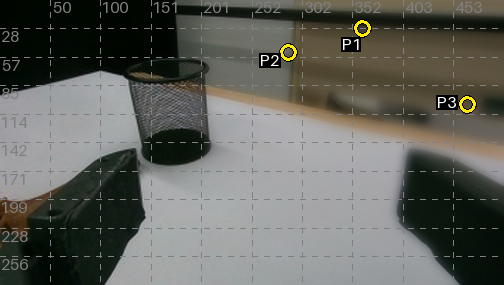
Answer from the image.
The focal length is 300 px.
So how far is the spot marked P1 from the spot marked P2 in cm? About 36 cm
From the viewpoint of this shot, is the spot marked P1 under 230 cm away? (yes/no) Yes
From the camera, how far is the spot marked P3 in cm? About 125 cm
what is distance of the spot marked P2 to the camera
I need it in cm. About 152 cm
